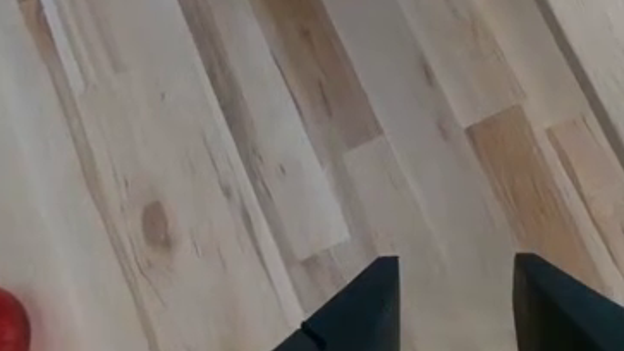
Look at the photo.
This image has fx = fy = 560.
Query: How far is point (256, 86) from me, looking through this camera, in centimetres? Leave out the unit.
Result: 37.0
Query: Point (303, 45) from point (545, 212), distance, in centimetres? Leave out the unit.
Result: 18.5
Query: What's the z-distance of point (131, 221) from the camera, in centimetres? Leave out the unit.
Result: 37.2
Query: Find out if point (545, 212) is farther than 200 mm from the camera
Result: Yes.
